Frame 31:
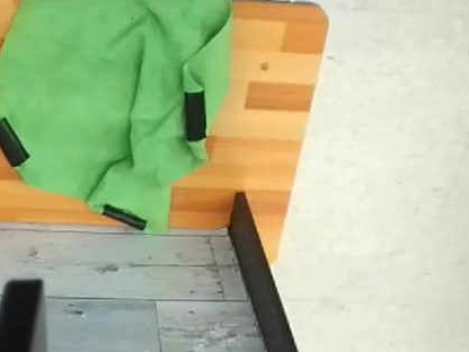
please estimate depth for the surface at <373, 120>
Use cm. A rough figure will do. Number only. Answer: 146
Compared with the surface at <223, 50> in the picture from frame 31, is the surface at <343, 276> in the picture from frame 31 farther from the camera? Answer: Yep
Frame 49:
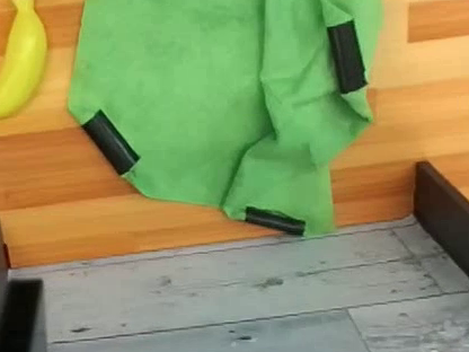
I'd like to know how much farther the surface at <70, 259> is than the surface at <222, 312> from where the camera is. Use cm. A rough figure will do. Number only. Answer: 9
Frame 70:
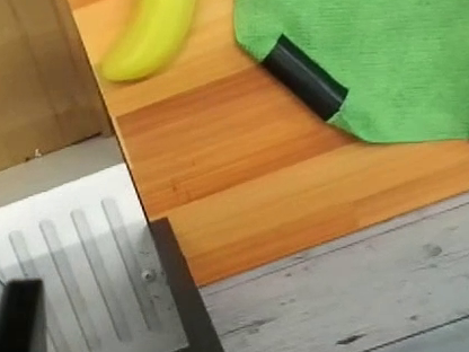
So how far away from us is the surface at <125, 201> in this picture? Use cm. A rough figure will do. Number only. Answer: 45
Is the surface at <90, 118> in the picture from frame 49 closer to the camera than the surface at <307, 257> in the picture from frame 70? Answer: Nope
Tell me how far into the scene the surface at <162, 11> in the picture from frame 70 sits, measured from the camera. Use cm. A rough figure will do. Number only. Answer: 40
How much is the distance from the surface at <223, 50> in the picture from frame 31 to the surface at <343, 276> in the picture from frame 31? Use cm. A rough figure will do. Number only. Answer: 94
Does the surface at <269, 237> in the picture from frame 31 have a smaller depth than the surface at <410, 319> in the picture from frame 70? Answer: Nope
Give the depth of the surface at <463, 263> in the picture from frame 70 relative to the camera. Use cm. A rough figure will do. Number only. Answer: 40
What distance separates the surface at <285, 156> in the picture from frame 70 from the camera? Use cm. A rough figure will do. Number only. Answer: 45
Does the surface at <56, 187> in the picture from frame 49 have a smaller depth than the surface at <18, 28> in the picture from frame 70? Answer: Nope
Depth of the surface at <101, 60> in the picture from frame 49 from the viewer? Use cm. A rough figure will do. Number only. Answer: 58
